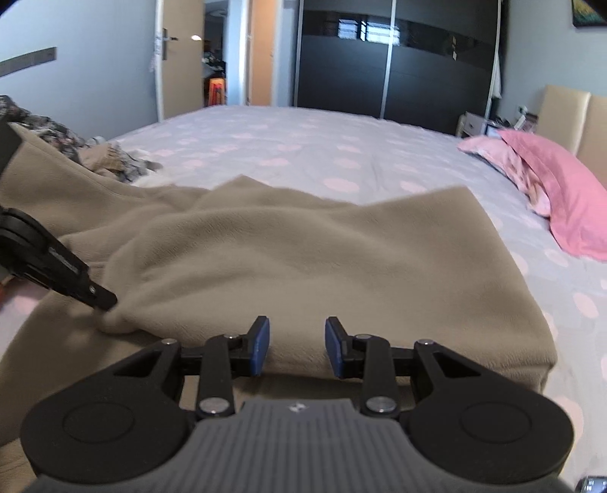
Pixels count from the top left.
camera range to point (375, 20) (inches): 63
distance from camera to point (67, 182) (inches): 11
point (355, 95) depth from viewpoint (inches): 80
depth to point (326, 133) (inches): 36
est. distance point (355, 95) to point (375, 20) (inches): 28
